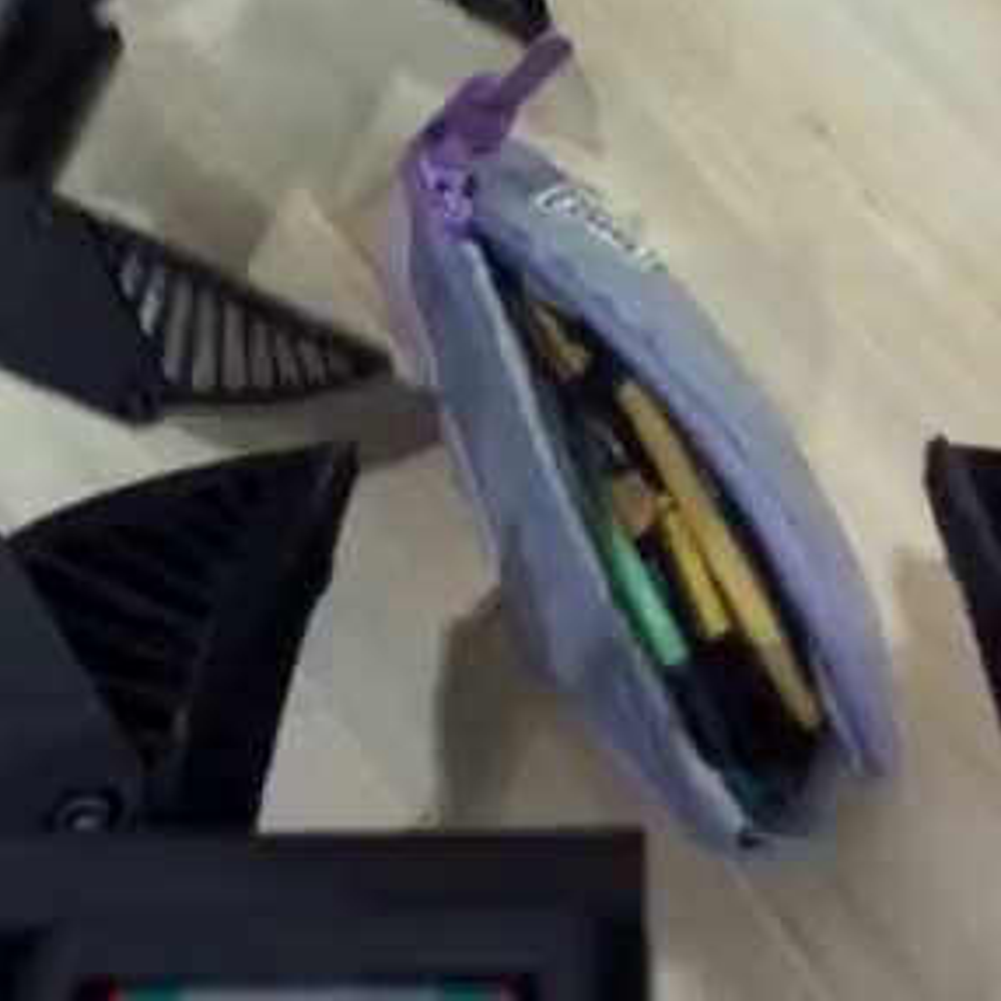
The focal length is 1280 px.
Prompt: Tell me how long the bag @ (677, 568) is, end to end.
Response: 20.5cm

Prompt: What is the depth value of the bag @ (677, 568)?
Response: 36.3cm

